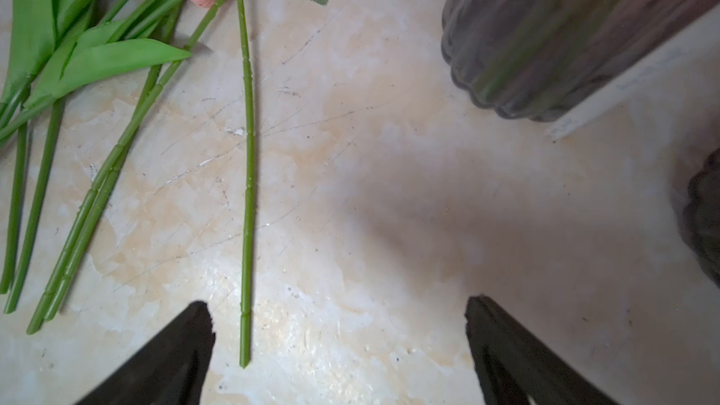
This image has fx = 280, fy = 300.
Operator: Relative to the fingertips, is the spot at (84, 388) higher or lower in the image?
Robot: lower
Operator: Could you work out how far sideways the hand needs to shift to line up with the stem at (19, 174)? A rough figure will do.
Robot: 25 cm left
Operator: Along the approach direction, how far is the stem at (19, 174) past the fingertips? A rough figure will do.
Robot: 13 cm
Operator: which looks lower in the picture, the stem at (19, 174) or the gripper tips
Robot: the gripper tips
